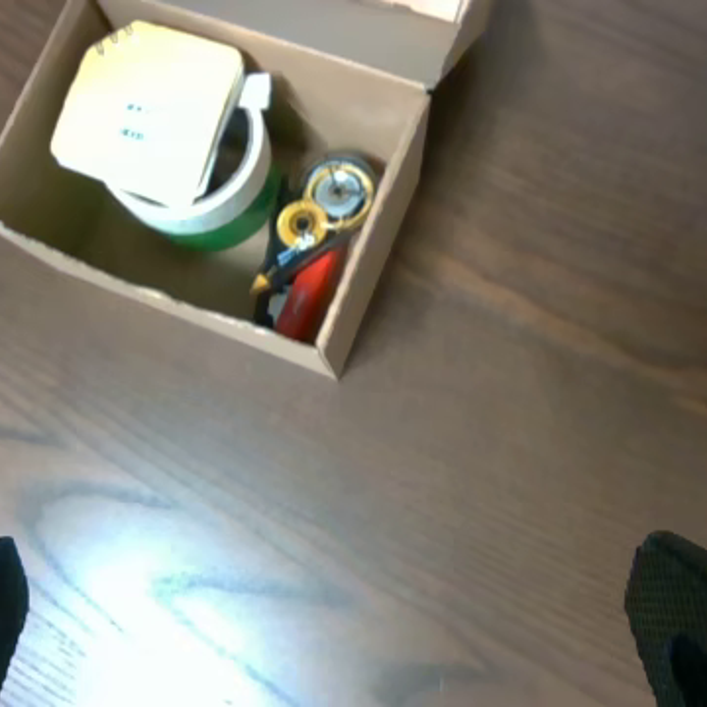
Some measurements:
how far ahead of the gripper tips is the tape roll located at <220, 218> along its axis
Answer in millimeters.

The approach-axis offset between the TCP and the tape roll located at <220, 218> is 264 mm.

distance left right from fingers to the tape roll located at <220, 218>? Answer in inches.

In the left-right direction, the tape roll located at <220, 218> is displaced from the claw by 2.2 in to the left.

